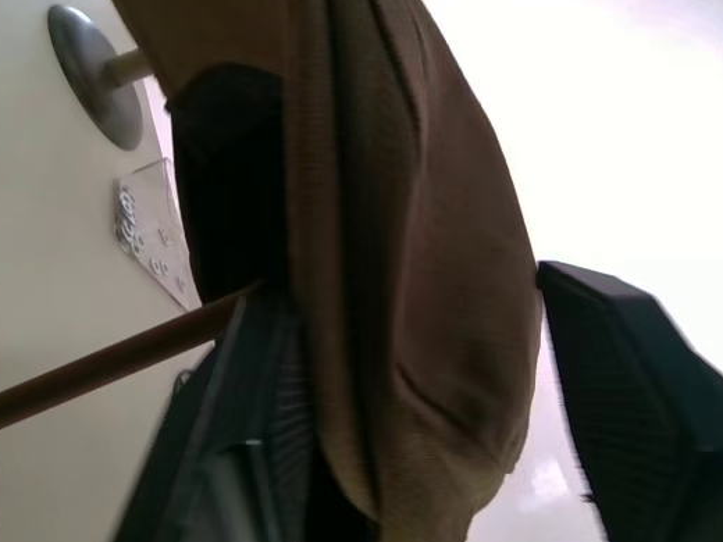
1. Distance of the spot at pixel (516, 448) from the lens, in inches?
4.0 in
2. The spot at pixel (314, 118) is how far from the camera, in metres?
0.073 m
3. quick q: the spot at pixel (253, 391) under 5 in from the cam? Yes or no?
Yes
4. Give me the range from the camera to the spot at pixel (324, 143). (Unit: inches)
2.9 in
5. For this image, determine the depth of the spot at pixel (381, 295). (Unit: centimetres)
7.6 cm
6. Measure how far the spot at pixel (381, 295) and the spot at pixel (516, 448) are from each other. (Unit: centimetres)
4.7 cm
